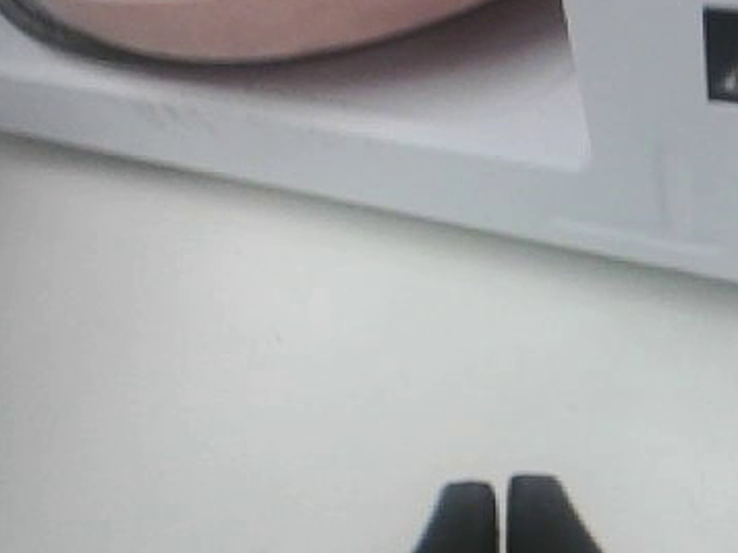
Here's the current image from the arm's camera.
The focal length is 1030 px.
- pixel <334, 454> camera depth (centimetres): 23.9
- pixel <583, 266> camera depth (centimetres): 25.5
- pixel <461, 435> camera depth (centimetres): 23.1
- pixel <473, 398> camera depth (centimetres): 23.6
